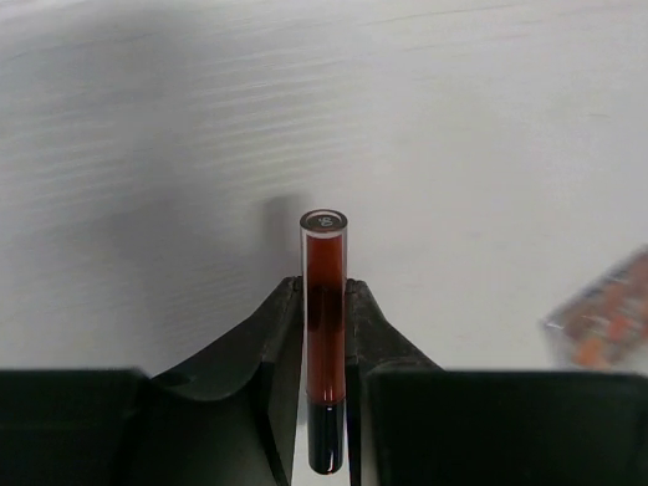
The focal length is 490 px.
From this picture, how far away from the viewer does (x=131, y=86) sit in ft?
0.436

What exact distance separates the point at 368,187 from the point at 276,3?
6.6 cm

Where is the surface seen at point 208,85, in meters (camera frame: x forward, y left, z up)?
(0.139, 0.033, 0.045)

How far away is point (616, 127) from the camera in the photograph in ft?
0.644

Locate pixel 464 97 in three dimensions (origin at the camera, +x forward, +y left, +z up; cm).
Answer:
(16.7, -4.9, 5.1)

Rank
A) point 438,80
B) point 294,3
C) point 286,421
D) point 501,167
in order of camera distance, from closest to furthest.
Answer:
point 286,421
point 294,3
point 438,80
point 501,167

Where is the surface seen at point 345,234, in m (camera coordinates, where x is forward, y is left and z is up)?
(0.132, -0.006, 0.002)

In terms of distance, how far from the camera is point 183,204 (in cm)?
15.2

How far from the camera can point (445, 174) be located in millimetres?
179

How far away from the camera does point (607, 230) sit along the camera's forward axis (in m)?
0.222

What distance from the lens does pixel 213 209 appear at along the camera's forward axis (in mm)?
155

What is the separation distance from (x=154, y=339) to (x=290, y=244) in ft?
0.185

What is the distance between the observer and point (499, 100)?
0.566 feet

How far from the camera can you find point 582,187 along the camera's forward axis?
0.205 m

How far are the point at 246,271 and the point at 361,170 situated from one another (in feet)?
0.171

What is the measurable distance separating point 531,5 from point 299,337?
0.442ft

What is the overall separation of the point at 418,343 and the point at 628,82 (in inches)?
5.40

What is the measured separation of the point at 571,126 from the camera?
0.618 ft

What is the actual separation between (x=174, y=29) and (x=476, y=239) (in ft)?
0.441

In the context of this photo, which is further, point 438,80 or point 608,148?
point 608,148

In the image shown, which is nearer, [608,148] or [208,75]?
[208,75]

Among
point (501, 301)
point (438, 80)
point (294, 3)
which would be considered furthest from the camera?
point (501, 301)
